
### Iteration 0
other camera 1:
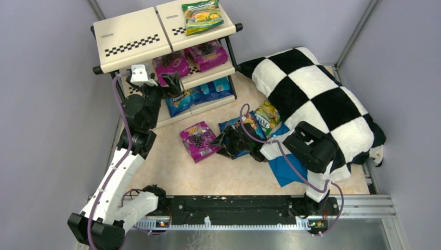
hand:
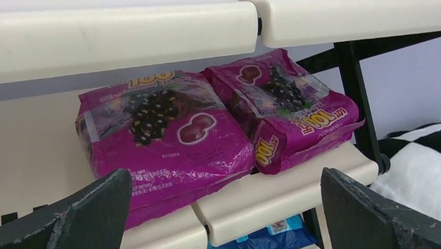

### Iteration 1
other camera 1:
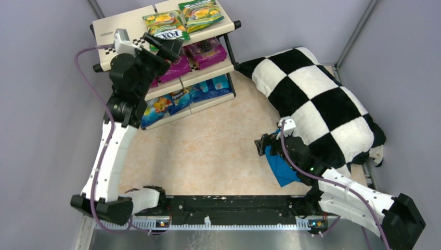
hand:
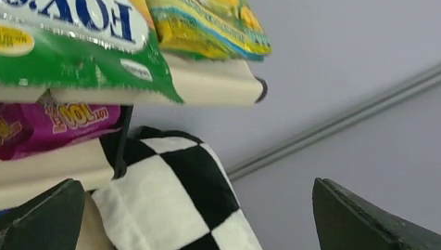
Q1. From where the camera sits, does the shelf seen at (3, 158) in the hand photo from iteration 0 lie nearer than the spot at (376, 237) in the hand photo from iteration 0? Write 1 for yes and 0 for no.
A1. 0

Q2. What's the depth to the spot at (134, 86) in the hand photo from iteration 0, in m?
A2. ~0.346 meters

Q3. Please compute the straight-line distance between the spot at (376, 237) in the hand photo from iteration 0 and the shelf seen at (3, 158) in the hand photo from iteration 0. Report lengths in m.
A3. ~0.349 meters

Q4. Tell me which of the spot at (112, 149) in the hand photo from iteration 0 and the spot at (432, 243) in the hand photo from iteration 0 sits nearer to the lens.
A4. the spot at (432, 243) in the hand photo from iteration 0

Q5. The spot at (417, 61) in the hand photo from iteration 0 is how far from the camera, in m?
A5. ~0.645 meters

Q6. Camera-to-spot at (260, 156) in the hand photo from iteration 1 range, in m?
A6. ~1.049 meters

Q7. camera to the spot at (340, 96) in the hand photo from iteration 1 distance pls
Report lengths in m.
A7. ~0.898 meters

